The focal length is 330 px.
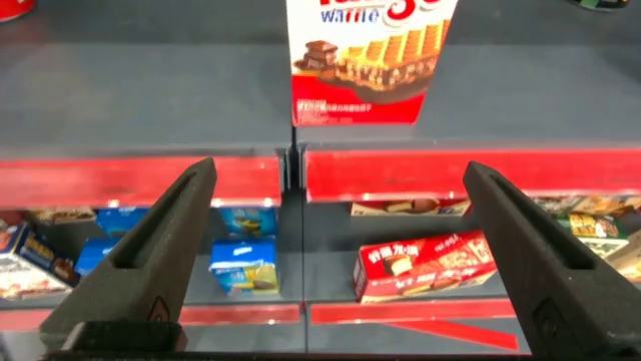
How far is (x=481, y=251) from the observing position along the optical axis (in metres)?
0.481

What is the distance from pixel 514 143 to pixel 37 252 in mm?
622

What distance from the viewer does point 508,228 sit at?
96 mm

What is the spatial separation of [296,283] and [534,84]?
426mm

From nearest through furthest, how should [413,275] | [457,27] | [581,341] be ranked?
[581,341]
[457,27]
[413,275]

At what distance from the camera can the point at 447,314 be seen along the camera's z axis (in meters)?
0.548

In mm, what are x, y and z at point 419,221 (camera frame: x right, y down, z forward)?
(189, 76, 610)

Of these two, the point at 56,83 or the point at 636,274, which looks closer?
the point at 56,83

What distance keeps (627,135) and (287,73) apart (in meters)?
0.270

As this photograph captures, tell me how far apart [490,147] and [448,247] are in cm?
28.1

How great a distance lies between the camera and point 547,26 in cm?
33.3

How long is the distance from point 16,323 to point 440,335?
2.781 feet

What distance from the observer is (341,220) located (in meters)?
0.610

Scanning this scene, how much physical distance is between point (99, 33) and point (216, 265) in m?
0.301

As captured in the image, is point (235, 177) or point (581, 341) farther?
point (235, 177)

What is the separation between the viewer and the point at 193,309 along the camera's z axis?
510 mm

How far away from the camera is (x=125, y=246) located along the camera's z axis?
0.081 meters

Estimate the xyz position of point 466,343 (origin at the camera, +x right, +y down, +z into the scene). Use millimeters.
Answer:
(359, 394, 784)

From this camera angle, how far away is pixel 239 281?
1.588 ft

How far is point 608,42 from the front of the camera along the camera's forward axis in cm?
31.6

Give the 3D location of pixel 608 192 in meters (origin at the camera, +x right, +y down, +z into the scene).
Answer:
(0.227, 0.009, 0.252)

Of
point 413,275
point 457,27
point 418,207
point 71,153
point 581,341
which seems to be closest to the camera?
point 581,341

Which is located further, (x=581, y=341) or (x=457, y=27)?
(x=457, y=27)
